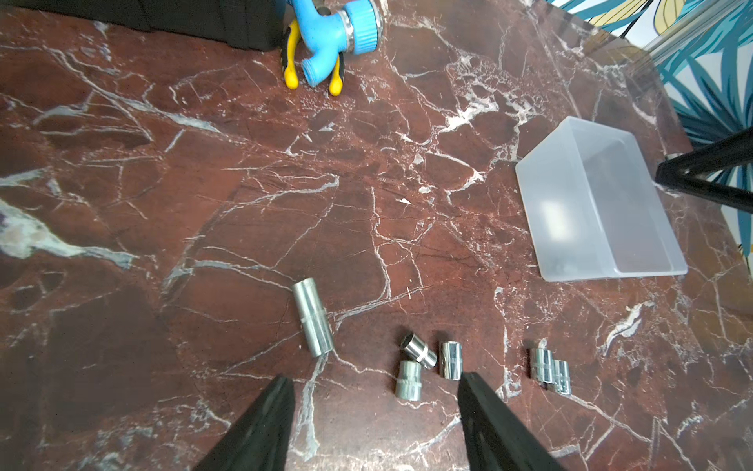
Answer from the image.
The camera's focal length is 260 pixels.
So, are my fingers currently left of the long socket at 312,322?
no
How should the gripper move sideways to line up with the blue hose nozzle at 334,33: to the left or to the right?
left
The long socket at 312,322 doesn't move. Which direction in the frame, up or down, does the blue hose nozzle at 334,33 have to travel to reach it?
down
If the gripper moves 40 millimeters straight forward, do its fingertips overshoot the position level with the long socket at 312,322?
no
